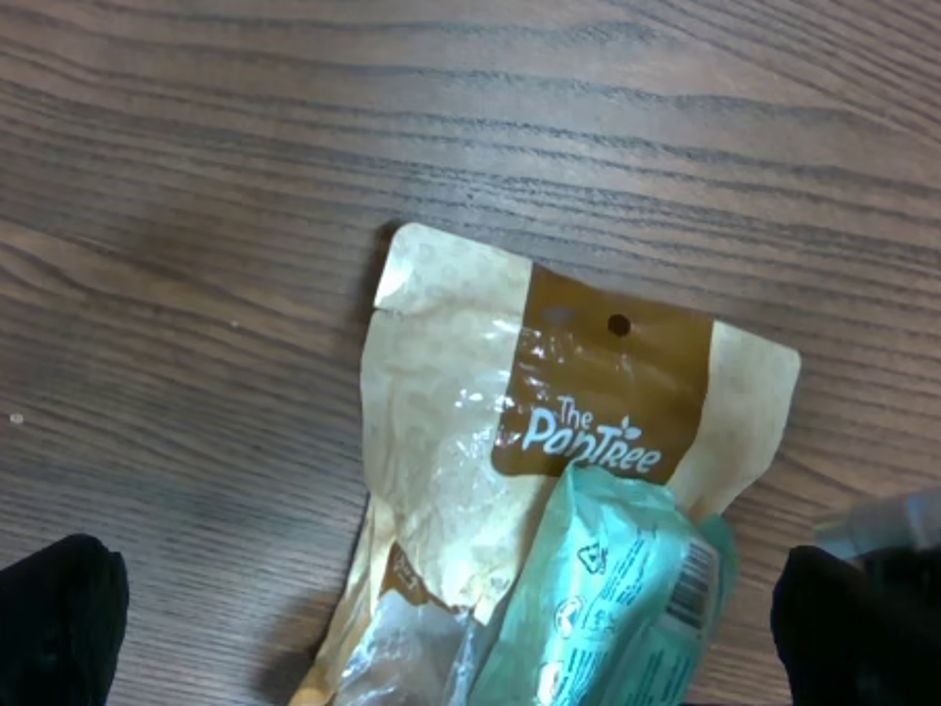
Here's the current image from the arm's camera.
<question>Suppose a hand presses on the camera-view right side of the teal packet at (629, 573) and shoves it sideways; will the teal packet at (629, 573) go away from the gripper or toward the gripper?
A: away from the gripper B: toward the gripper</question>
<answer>B</answer>
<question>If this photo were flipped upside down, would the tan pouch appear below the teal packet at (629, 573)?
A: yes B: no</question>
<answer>A</answer>
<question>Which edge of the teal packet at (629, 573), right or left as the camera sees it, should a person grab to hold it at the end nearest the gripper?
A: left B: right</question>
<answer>A</answer>
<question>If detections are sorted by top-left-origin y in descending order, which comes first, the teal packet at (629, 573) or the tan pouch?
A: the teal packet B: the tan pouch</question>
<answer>A</answer>
